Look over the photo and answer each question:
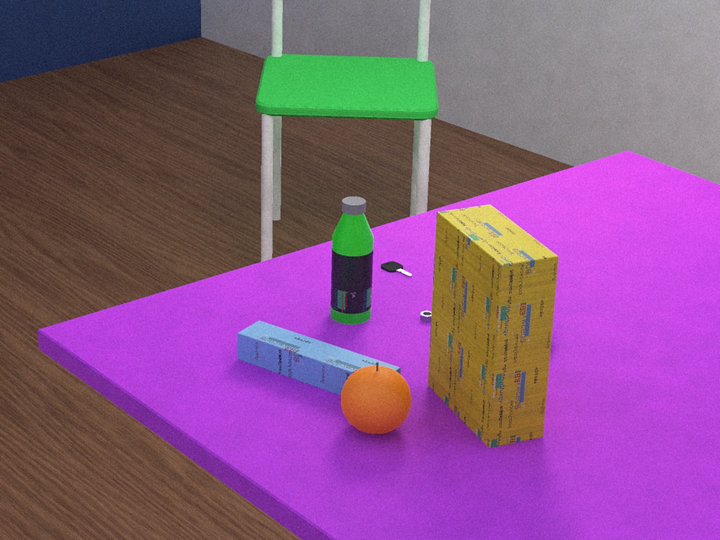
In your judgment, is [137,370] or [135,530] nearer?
[137,370]

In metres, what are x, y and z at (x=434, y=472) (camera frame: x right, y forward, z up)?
(0.080, 1.744, -0.219)

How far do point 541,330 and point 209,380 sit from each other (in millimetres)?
415

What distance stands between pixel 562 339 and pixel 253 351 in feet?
1.303

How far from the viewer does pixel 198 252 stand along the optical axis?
4178 millimetres

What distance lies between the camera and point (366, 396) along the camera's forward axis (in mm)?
1776

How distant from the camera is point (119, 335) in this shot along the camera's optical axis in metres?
2.019

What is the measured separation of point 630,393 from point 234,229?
8.217 ft

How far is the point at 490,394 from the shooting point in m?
1.771

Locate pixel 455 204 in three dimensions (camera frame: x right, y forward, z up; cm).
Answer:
(14.5, 244.8, 9.9)

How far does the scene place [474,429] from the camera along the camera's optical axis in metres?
1.822

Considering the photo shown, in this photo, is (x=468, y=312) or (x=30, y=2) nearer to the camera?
(x=468, y=312)

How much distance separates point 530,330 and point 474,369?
8.6 centimetres

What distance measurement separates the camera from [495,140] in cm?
502.7

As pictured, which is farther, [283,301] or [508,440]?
[283,301]

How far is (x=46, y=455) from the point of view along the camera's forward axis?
127.79 inches

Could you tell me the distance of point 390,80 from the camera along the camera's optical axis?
4046 mm
